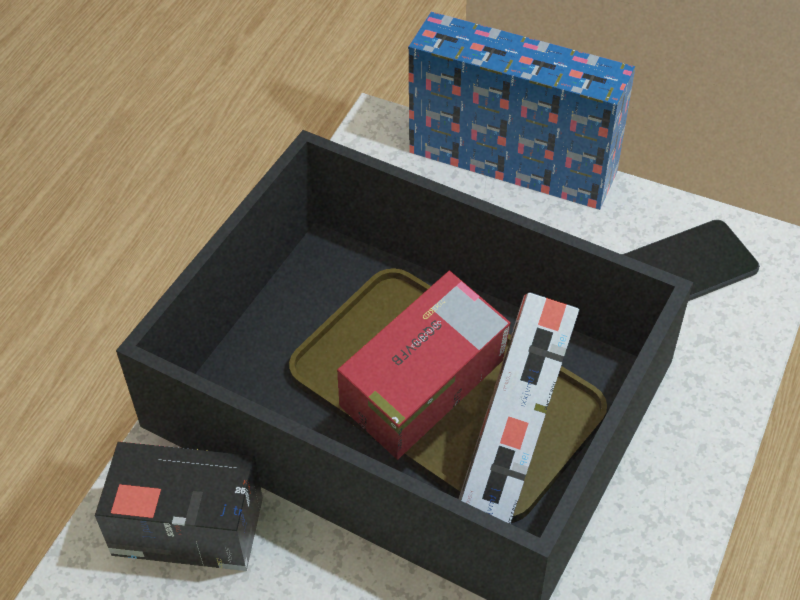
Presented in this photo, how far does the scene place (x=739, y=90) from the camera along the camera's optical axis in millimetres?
1644

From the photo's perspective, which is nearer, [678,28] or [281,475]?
[281,475]

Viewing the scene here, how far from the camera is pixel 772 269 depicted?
1.270 meters

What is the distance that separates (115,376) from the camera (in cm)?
207.4

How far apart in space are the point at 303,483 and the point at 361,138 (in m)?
0.462

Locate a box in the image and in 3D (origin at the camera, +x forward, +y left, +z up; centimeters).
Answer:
[180, 505], at (103.2, 17.8, -16.7)

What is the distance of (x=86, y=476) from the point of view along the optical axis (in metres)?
1.959

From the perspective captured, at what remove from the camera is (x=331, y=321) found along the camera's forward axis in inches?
47.94

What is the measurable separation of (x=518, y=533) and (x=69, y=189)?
1.586 meters

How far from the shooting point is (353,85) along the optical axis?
8.188 ft

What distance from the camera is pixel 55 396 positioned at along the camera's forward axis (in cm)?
205.1

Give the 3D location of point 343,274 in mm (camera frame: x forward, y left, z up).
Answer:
(1270, 56, 25)

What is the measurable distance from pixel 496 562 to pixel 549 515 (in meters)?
0.118

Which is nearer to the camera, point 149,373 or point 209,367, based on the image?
point 149,373

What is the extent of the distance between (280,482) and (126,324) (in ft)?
3.639

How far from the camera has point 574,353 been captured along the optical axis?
3.957 ft

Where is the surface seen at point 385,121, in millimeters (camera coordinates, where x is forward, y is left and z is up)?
(1408, 16, 198)

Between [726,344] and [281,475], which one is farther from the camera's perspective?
[726,344]
